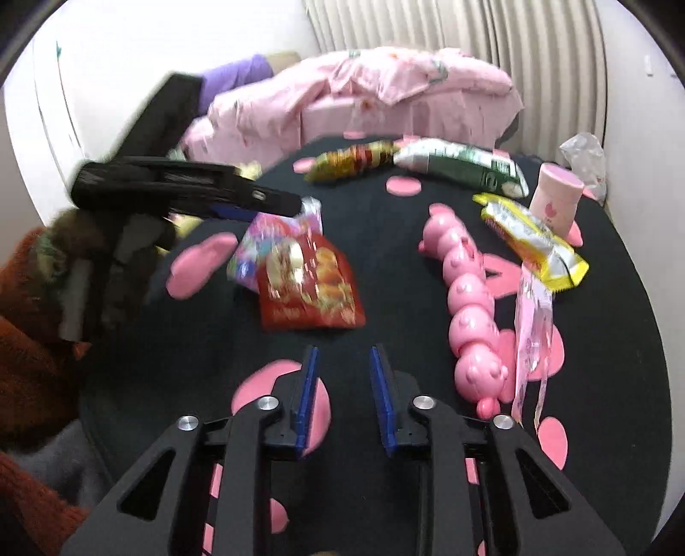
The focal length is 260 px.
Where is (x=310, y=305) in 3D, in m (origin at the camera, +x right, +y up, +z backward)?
(-0.020, -0.011, -0.167)

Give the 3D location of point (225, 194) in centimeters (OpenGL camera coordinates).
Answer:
(-6.5, 5.1, -13.0)

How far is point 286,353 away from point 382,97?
49.5cm

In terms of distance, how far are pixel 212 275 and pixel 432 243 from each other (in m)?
0.186

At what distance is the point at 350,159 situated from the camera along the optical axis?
0.299m

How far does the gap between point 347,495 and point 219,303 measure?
0.540ft

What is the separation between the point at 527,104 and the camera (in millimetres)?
1263

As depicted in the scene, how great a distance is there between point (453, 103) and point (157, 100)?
58.8 cm

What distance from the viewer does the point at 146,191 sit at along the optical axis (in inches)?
4.31

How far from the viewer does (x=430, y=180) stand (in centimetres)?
29.2

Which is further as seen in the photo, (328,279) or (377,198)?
(377,198)

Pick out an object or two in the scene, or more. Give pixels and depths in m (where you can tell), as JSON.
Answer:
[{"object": "clear pink wrapper", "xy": [533, 338]}, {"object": "red packet", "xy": [311, 285], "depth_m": 0.171}, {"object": "pink packet", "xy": [268, 240], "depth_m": 0.194}, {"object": "pink-covered bed", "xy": [364, 94], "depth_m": 0.503}, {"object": "pink cup", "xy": [557, 199], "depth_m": 0.173}, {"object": "pink caterpillar toy", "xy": [469, 308], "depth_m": 0.131}]

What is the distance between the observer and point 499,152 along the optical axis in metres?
0.361

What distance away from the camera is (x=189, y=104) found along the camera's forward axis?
133mm

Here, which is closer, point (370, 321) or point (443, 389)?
point (443, 389)

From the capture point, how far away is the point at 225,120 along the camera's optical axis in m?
0.788

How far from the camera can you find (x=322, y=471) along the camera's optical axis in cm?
10.8

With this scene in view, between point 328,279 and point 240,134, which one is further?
point 240,134
